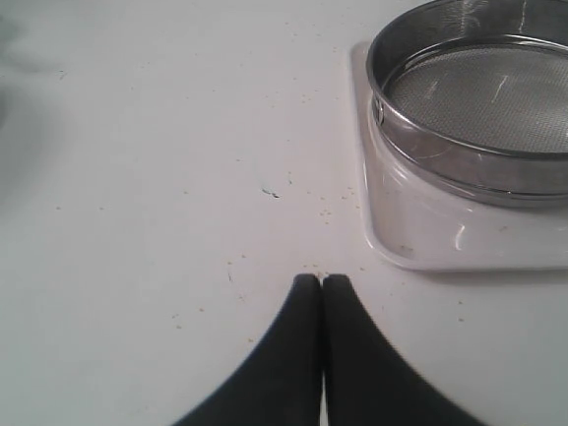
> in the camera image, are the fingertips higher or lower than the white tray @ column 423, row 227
The fingertips are lower in the camera image.
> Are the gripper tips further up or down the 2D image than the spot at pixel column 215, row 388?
The gripper tips are further up in the 2D image.
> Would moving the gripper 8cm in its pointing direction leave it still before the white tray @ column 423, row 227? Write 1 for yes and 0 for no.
1
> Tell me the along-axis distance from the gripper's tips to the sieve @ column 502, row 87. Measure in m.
0.292m ahead.
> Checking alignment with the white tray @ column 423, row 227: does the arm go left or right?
The white tray @ column 423, row 227? right.
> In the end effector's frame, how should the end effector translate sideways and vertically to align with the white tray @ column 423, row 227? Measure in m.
Shift 0.066m to the right and 0.060m down.
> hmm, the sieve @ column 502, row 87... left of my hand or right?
Easy: right.
